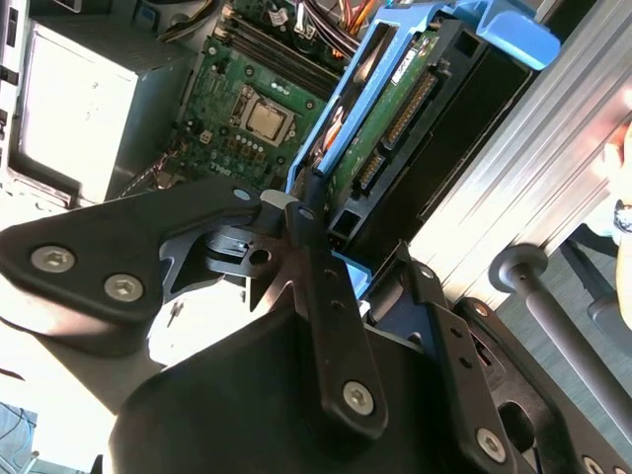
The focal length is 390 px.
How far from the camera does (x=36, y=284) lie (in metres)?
0.06

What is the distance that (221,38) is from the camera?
1.305ft

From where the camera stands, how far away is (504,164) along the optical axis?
481 mm

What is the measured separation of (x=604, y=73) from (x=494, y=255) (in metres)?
0.25

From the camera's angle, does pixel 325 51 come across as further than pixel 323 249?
Yes

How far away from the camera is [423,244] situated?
0.54 meters

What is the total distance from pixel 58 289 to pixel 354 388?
51 mm

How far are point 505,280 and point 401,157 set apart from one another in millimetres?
499

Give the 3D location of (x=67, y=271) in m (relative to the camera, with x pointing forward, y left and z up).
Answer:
(0.066, 0.042, -0.006)

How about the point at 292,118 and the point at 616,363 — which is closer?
the point at 292,118

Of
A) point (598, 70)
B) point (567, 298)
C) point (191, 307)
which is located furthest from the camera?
point (567, 298)

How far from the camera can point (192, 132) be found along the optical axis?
0.46 metres

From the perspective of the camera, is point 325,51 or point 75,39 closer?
point 75,39

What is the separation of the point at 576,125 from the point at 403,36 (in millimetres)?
411

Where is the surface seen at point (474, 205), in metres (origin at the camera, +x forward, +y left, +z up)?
(0.510, -0.208, 0.038)

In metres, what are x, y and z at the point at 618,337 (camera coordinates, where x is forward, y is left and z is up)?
(0.724, -0.569, -0.192)

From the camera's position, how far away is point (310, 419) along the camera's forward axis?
6.4 centimetres

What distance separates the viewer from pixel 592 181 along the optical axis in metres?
0.49

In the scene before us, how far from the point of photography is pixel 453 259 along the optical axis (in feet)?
1.81

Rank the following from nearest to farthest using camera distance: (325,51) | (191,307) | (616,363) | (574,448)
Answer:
1. (574,448)
2. (325,51)
3. (191,307)
4. (616,363)

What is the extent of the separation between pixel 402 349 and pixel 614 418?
521 mm

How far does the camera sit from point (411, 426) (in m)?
0.07

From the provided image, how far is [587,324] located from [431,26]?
2.00 meters
